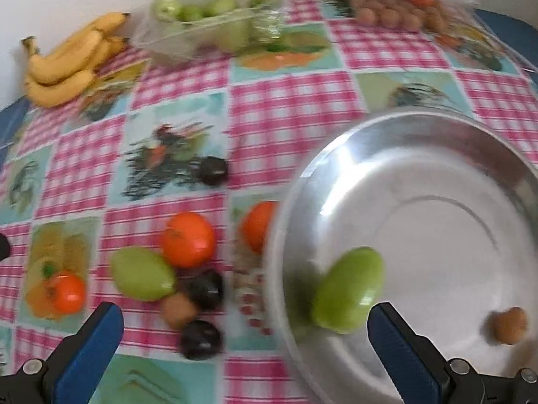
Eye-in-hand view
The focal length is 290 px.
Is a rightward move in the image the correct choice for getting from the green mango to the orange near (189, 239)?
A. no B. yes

A

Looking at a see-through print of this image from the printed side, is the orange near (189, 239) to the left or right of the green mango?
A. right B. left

B

